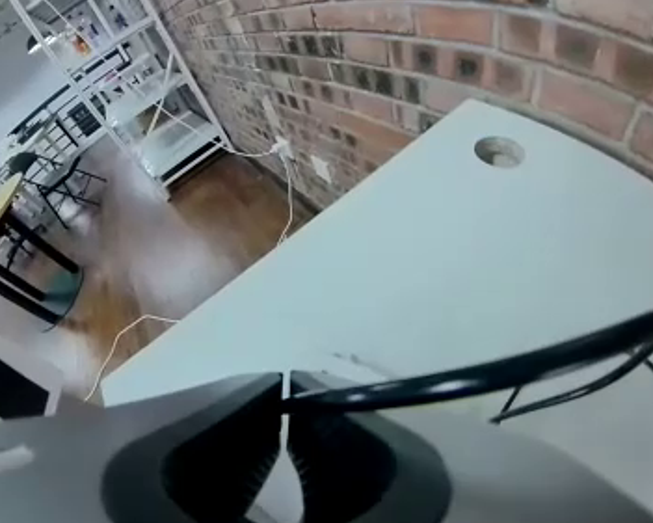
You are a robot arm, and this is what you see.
Can you tell me whether pixel (x=153, y=160) or pixel (x=326, y=121) is closer to the camera?

pixel (x=326, y=121)

Which is the far one, pixel (x=125, y=334) or pixel (x=77, y=196)?

pixel (x=77, y=196)

Along the viewing direction, how far away is pixel (x=361, y=129) (inches)? Number only.

24.4

Is pixel (x=328, y=153) less than 80 inches out from the lens? Return a boolean.

true

What's the distance to pixel (x=482, y=246) from the camera position (inches)? Number only.

9.4

